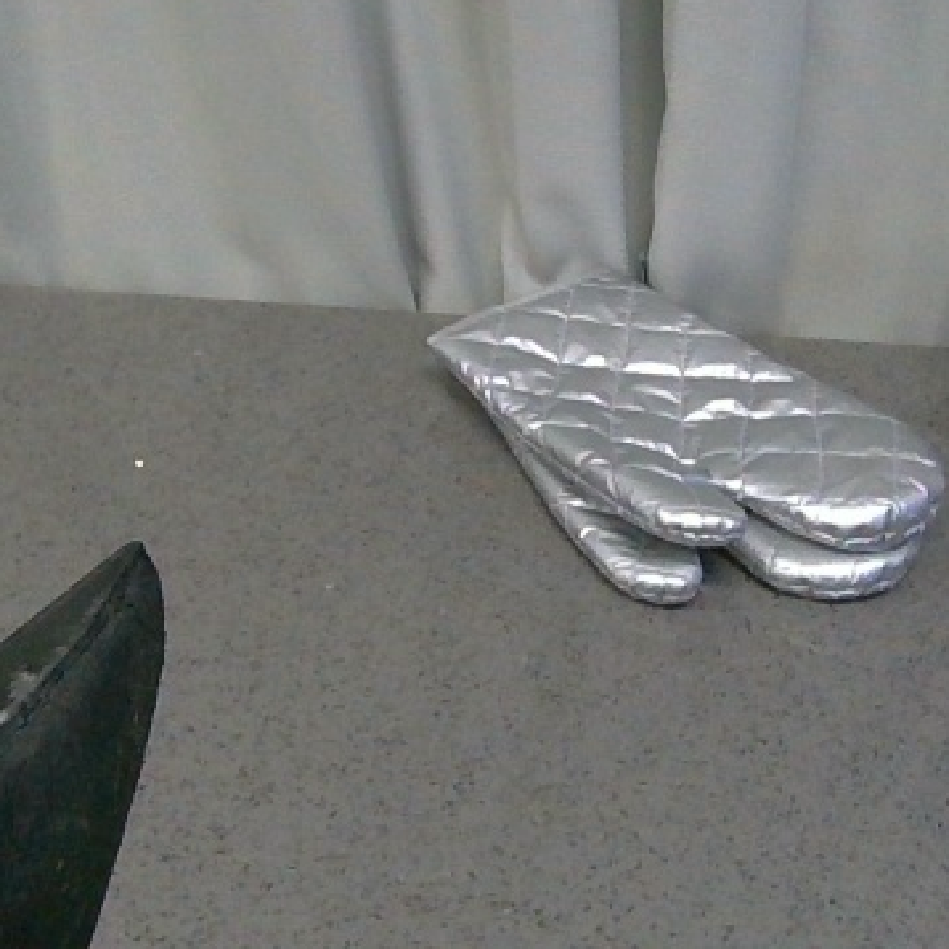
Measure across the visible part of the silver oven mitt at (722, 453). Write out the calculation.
Physical span ≈ 26.8 cm
Edges: (468, 318), (898, 547)
Apparent span = √((898 - 468)² + (547 - 318)²) = 487 px
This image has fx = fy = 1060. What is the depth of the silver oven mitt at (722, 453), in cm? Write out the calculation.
Distance from the camera = focal length × physical span / apparent span = 1060 × 26.8 / 487 = 58.3 cm
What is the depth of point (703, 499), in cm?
47.7
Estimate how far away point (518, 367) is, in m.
0.59
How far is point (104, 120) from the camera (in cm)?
65.6
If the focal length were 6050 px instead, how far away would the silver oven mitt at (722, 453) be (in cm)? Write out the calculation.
Distance from the camera = focal length × physical span / apparent span = 6050 × 26.8 / 487 = 332.9 cm
